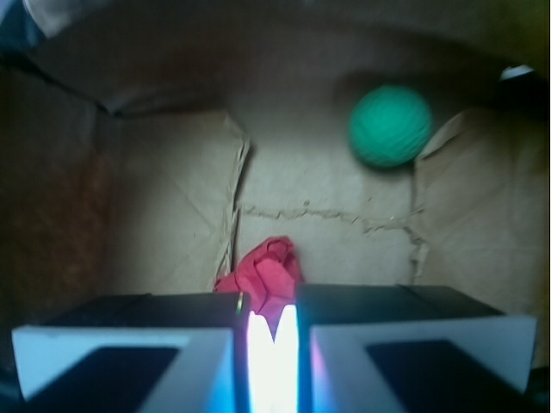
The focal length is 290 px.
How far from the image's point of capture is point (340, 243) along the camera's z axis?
16.3cm

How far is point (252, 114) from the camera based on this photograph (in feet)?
0.581

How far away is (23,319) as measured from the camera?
0.460ft

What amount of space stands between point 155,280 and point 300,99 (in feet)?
0.473

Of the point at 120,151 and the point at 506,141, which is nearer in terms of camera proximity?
the point at 506,141

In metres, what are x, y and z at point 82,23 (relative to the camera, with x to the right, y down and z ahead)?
(-0.074, -0.077, 0.108)

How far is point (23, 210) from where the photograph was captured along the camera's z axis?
14.3cm

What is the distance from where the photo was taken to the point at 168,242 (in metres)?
0.179

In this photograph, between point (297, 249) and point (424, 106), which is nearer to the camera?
point (424, 106)

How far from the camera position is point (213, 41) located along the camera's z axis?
141 millimetres

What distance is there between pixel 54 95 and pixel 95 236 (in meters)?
0.090

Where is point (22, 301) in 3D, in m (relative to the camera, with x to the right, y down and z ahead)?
(-0.129, 0.049, 0.141)

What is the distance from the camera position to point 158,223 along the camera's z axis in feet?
0.596

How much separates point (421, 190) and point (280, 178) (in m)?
0.078

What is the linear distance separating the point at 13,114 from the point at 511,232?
10.11 inches

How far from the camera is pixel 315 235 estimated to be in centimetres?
16.6

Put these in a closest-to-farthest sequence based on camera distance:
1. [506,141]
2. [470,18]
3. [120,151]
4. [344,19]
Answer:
[470,18], [344,19], [506,141], [120,151]

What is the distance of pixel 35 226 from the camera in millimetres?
151

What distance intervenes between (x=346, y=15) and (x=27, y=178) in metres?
0.175

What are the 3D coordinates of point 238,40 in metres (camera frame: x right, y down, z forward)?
(-0.012, -0.087, 0.141)

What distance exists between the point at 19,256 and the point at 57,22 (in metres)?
0.121

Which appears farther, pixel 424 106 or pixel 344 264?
pixel 344 264

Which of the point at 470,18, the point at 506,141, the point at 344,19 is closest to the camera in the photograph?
the point at 470,18
